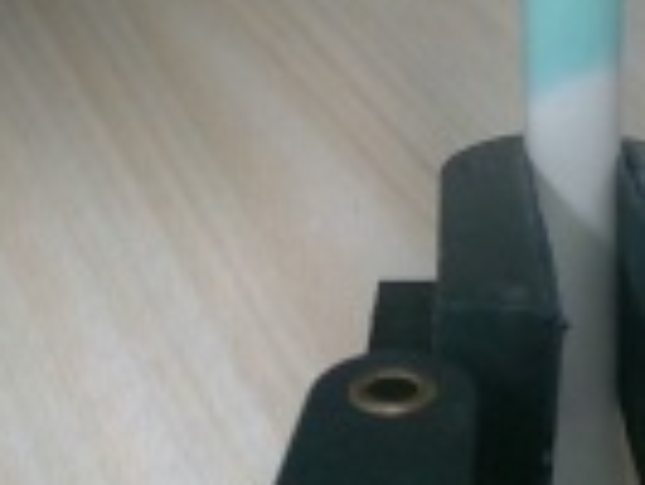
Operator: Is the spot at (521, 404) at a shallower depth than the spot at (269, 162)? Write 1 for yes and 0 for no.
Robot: 1
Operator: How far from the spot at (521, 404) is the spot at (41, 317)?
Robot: approx 95 mm
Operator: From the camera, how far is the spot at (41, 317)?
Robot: Approximately 152 mm.
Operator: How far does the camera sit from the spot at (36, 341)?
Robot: I'd estimate 151 mm.
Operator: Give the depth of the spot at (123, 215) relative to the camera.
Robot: Depth: 154 mm.
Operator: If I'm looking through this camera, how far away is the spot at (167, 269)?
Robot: The depth is 148 mm.
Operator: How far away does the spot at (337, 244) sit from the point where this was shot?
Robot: About 139 mm.
